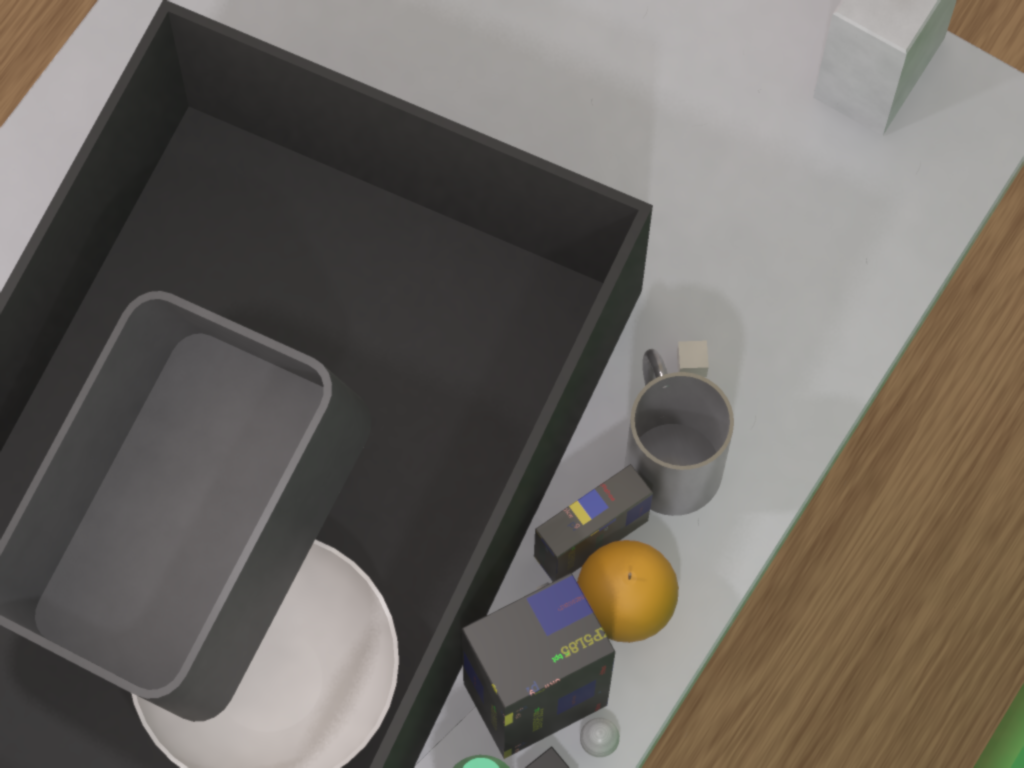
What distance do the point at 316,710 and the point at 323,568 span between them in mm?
105

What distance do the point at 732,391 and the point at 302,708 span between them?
413 millimetres

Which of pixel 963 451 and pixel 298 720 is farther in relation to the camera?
pixel 963 451

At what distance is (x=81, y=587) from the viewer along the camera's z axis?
2241 mm

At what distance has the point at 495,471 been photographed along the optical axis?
233.1 cm

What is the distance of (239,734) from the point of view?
2.254 metres

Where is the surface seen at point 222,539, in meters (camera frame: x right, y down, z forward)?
(-0.211, 0.113, 2.219)

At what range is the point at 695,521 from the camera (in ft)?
7.617

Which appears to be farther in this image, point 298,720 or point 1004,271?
point 1004,271

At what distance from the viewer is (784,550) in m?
3.065

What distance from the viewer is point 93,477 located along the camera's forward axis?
2248 millimetres

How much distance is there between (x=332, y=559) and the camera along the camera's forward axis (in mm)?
2254

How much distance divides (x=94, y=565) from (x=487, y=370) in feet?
1.123

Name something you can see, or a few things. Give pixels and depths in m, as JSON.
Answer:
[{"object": "box", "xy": [537, 665], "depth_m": 2.118}]

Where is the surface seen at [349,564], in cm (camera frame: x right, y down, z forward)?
(-12.0, 13.3, 224.3)

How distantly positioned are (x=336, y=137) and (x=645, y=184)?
0.824ft

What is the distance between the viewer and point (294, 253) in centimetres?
239.1
